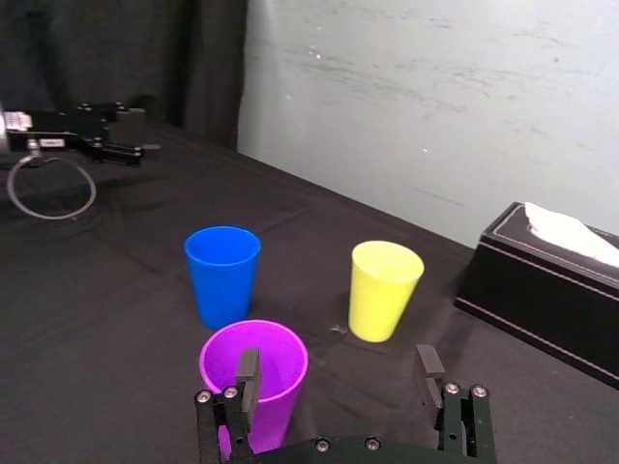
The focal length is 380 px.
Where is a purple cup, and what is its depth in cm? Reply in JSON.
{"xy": [279, 414], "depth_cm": 22.1}
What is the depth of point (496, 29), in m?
0.655
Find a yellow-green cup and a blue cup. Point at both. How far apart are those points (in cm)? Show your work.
Yellow-green cup: pixel (385, 288), depth ≈ 32.0 cm
Blue cup: pixel (222, 275), depth ≈ 31.3 cm
Difference in the image plane ≈ 13.5 cm
Depth difference = 32.0 - 31.3 = 0.7 cm
Straight-line distance = sqrt(difference in the image plane^2 + depth difference^2) = sqrt(13.5^2 + 0.7^2) = 13.5 cm
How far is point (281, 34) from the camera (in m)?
0.941
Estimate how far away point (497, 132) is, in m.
0.707
